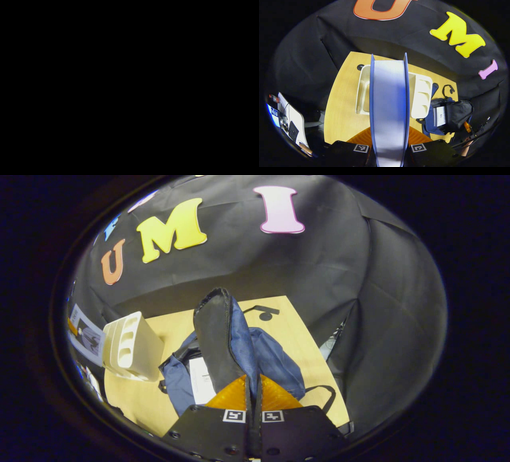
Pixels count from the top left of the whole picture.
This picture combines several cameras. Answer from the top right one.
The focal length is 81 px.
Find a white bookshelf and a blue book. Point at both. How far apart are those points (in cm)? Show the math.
White bookshelf: at (421, 97), depth ≈ 38.3 cm
Blue book: at (389, 112), depth ≈ 9.1 cm
Gap in the image plane ≈ 15.7 cm
Depth gap = 38.3 − 9.1 = 29.2 cm
Total distance = √(gap in the image plane² + depth gap²) = √(15.7² + 29.2²) = 33.2 cm
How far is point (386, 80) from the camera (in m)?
0.098
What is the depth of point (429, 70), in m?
0.650
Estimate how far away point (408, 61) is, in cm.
58.7
